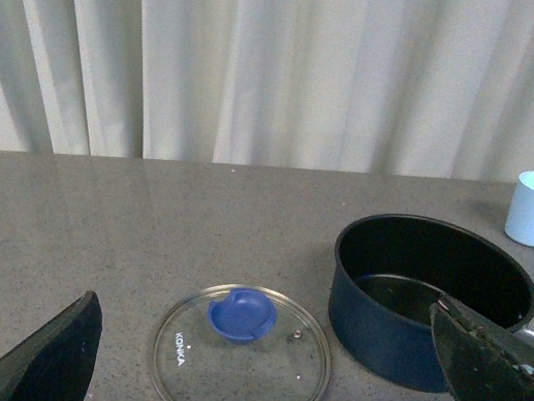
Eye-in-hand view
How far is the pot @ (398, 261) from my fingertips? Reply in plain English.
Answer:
The gap between the jaw tips and the pot is about 0.412 m.
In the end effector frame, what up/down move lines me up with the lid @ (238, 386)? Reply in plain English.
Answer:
The TCP, moving up or down in the tool frame to center on the lid @ (238, 386), needs to go 0.231 m down.
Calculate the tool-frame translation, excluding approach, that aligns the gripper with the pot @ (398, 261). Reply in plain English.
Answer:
The in-plane displacement from the gripper axis to the pot @ (398, 261) amounts to 0.189 m right and 0.203 m down.
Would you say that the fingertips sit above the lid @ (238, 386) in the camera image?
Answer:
Yes.
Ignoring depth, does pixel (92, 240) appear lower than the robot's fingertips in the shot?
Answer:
No.
